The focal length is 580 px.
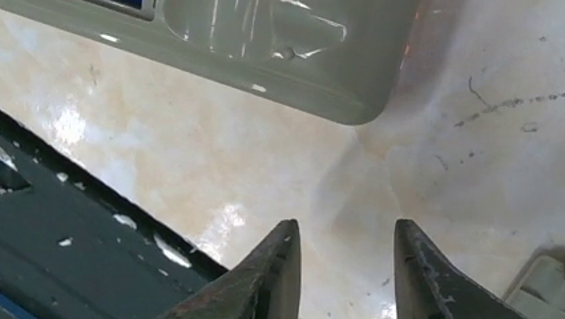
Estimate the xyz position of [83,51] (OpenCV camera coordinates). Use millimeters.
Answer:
(-56, -31, 172)

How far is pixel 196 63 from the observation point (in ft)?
0.456

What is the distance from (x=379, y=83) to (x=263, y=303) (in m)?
0.059

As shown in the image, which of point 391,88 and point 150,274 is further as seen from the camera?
point 150,274

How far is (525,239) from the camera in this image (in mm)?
146

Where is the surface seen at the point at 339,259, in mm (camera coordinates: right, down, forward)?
(17, 29, 169)

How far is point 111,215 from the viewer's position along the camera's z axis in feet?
0.628

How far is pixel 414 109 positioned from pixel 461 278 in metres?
0.055

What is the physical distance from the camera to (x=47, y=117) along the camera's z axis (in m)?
0.186

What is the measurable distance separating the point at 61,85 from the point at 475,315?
0.141 meters

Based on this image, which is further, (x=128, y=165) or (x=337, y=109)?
(x=128, y=165)

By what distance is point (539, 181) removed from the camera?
0.455 feet

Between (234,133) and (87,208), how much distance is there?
0.199 ft

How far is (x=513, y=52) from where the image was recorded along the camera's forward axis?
129mm

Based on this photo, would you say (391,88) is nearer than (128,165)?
Yes

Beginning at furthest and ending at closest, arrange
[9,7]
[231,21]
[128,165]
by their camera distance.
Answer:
[128,165] → [9,7] → [231,21]

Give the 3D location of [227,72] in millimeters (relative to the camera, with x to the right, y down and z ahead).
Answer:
(-12, -20, 137)

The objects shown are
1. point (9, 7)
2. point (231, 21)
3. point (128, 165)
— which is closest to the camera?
point (231, 21)

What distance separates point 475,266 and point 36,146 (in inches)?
5.50

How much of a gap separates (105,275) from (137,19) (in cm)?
10.0

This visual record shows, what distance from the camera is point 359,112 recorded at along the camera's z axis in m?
0.132

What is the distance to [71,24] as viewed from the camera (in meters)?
0.148

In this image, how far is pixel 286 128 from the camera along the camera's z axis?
0.519 ft
